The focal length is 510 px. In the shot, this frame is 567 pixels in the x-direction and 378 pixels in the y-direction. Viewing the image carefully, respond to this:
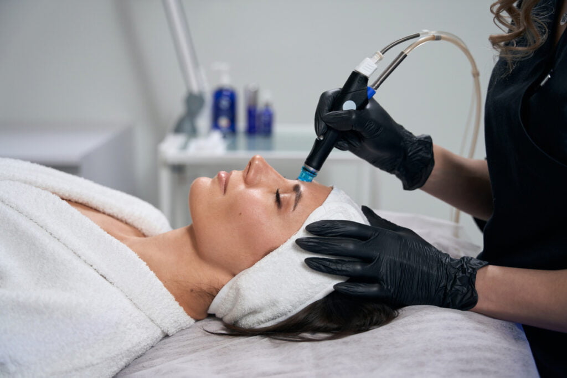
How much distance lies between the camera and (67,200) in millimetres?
1219

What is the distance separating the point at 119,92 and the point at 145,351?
177cm

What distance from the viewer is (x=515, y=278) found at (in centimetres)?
91

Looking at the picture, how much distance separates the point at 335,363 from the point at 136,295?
15.6 inches

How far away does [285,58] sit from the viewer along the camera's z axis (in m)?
2.45

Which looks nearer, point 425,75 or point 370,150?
point 370,150

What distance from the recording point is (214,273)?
1.06 metres

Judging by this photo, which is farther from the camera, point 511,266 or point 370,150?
point 370,150

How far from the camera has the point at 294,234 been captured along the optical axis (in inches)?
40.1

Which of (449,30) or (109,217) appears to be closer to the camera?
(109,217)

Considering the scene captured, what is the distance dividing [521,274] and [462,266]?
10cm

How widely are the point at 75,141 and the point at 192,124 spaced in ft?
1.62

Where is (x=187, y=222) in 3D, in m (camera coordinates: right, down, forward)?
(-0.48, 0.17, 2.57)

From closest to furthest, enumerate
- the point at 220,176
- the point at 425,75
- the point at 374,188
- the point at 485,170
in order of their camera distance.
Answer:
1. the point at 220,176
2. the point at 485,170
3. the point at 374,188
4. the point at 425,75

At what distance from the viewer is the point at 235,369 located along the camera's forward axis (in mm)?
856

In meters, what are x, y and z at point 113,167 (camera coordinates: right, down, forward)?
(-0.71, -0.09, 2.12)

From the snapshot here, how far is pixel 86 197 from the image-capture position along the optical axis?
1.22m

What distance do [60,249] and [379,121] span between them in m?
0.74

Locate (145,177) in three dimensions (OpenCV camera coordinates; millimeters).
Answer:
(-699, -59, 2580)

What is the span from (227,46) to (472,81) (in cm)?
119

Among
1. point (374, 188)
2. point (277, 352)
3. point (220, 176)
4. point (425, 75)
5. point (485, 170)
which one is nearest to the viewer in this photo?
point (277, 352)

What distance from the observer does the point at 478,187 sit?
1340mm

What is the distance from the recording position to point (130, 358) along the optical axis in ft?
3.05
